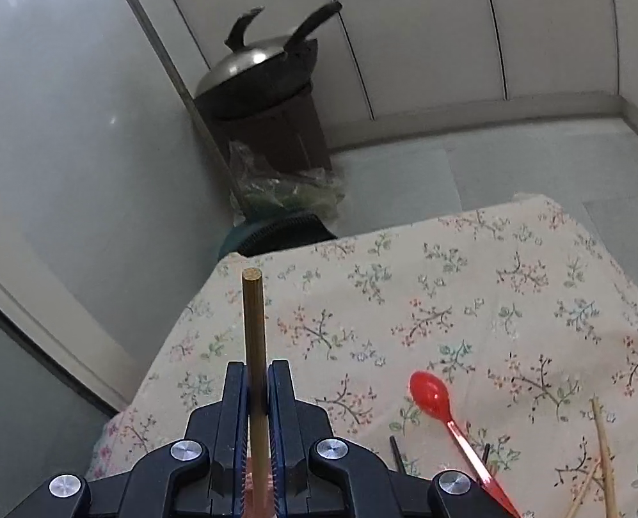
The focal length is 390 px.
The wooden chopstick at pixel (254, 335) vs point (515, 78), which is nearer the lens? the wooden chopstick at pixel (254, 335)
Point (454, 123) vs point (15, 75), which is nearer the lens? point (15, 75)
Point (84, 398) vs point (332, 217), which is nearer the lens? point (84, 398)
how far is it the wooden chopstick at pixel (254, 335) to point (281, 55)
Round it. 0.70 m
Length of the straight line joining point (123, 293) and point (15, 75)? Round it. 0.41 m
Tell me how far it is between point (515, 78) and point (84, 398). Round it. 1.20 m
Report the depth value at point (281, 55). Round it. 0.69 m
